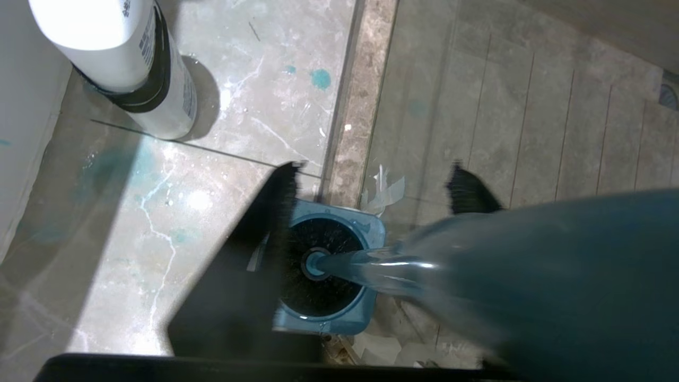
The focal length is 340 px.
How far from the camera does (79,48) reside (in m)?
0.179

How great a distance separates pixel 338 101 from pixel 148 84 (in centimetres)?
22.8

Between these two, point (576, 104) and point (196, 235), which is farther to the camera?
point (576, 104)

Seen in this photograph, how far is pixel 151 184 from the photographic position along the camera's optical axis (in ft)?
1.290

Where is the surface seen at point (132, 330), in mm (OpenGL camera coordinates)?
(-238, -159, -382)

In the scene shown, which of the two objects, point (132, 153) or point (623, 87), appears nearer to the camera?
point (132, 153)

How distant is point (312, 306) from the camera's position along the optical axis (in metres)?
0.255

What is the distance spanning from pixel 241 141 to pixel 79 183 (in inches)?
7.29

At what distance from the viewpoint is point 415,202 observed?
444mm

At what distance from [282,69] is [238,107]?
0.239ft

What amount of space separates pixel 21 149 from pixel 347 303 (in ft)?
1.214

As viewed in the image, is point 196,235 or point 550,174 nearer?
point 196,235

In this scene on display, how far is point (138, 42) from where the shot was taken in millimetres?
204

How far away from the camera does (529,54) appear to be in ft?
1.728

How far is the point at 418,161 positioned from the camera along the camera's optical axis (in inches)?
17.67

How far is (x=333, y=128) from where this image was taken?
16.64 inches

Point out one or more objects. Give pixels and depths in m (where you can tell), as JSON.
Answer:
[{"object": "cleaner", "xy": [106, 52], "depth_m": 0.189}, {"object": "handle", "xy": [477, 255]}]

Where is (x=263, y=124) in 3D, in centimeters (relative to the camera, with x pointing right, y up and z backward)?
(-9.6, 7.9, -41.5)
